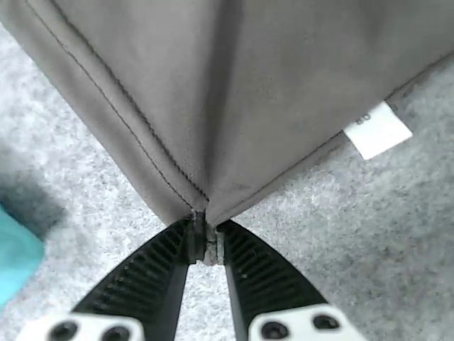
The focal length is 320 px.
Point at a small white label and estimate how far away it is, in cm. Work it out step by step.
Location: (376, 129)
Edge pixels: (365, 115), (389, 149)
Size in pixels = √((389 - 365)² + (149 - 115)²) = 42 px
Real size ≈ 1.5 cm
Distance = focal length × real size / size in pixels = 320 × 1.5 / 42 = 11.4 cm
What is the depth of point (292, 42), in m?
0.11
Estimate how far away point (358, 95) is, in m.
0.11
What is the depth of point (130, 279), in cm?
9.1
